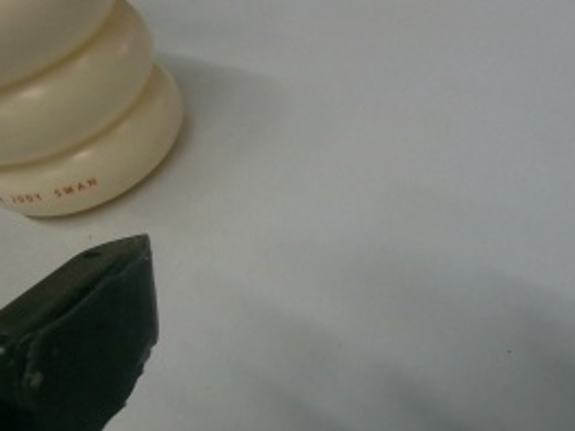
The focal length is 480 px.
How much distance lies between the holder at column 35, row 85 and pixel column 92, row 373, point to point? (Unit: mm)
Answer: roughly 144 millimeters
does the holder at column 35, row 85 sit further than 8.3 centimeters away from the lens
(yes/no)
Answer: yes
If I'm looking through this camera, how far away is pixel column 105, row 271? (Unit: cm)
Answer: roughly 7.7 centimeters
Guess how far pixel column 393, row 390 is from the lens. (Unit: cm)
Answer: roughly 13.9 centimeters
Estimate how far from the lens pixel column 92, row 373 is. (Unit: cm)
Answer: roughly 7.0 centimeters
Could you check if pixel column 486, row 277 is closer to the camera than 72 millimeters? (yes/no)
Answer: no
